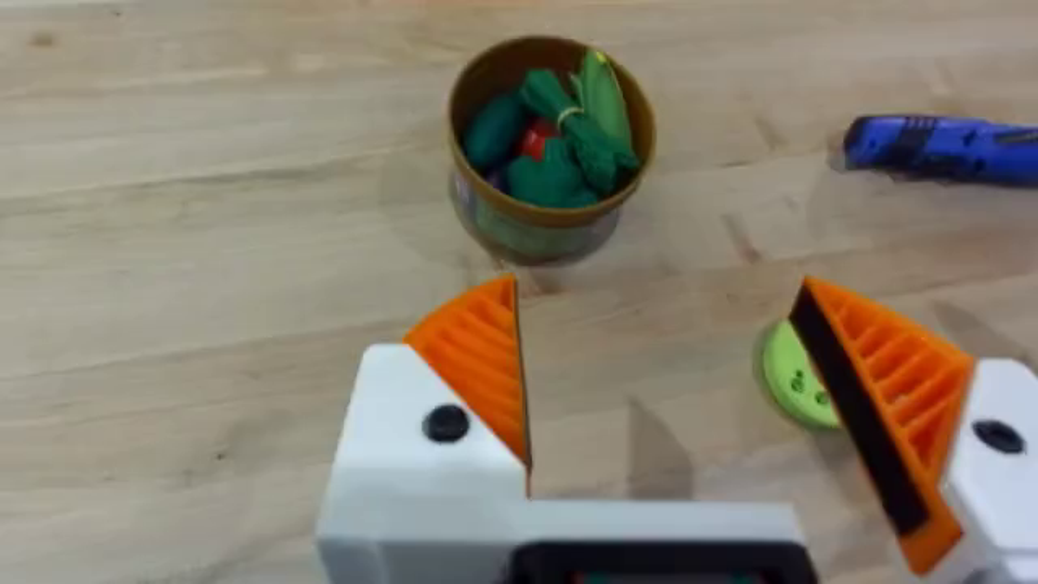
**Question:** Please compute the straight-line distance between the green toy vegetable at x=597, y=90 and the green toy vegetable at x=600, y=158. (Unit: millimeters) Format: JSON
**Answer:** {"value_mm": 39}

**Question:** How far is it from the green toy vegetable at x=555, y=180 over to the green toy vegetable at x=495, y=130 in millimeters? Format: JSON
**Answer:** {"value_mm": 48}

